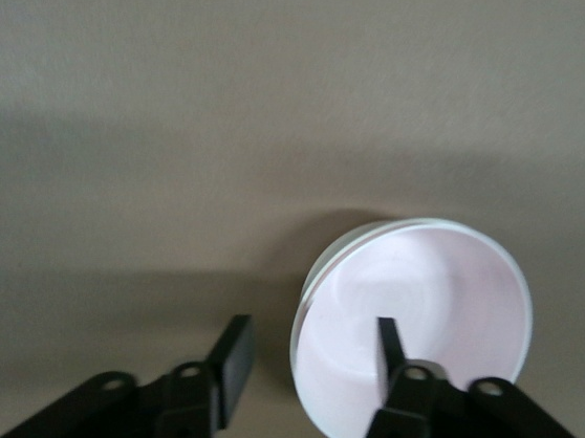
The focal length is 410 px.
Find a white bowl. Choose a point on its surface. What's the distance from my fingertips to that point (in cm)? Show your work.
Where the fingertips would meet: pixel (313, 354), depth: about 16.4 cm
White bowl: pixel (453, 289), depth: about 22.6 cm
Ahead = object depth - fingertip depth = 22.6 - 16.4 = 6.2 cm
Right of the fingertips: about 7.4 cm
Down from the fingertips: about -1.2 cm
Total distance = sqrt(ahead^2 + right^2 + down^2) = sqrt(6.2^2 + 7.4^2 + (-1.2)^2) = 9.7 cm
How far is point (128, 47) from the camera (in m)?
0.181
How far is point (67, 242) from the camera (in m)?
0.189
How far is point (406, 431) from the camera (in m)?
0.088
